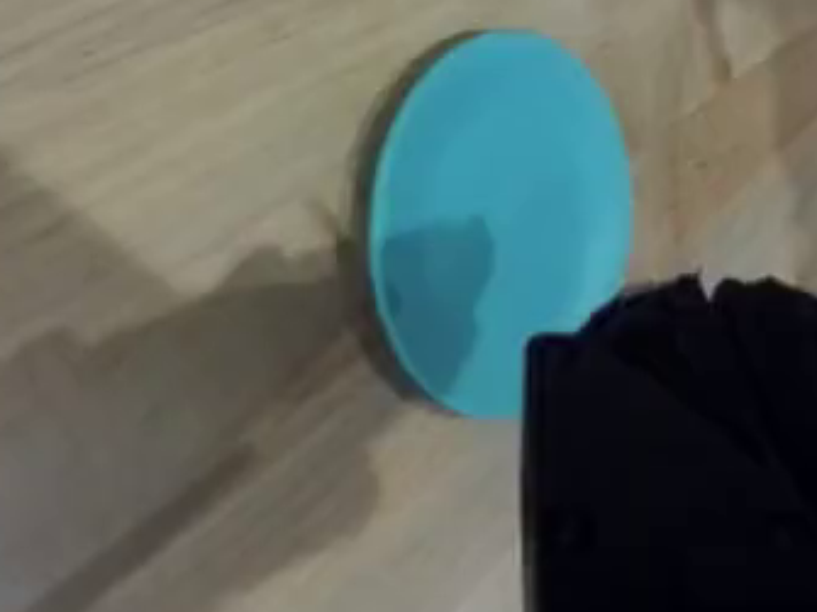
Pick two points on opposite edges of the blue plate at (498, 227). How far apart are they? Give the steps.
True size ≈ 11.5 cm
Edges: (499, 32), (499, 415)
Size in the image = 415 - 32 = 383 px
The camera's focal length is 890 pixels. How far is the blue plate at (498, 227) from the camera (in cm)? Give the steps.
Distance = focal length · true size / size in the image = 890 · 11.5 / 383 = 26.7 cm
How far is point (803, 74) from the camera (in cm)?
42.6
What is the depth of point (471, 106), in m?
0.252
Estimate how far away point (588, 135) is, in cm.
29.1
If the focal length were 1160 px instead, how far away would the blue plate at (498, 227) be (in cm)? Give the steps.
Distance = focal length · true size / size in the image = 1160 · 11.5 / 383 = 34.8 cm
